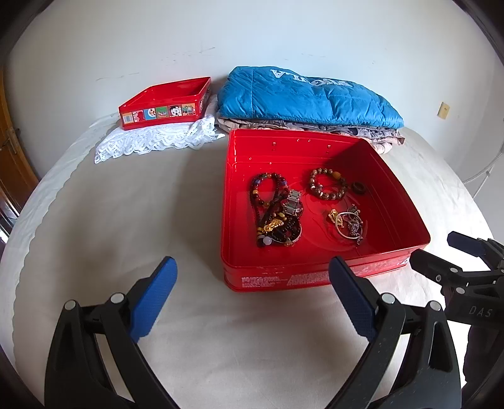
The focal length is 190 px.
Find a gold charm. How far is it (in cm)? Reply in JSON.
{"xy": [275, 222], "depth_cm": 24.1}
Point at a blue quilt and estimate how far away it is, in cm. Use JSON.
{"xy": [254, 92], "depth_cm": 35.9}
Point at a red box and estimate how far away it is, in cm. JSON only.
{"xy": [394, 227], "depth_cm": 23.6}
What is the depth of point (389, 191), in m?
0.249
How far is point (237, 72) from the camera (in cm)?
40.4
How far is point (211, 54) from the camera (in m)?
0.470
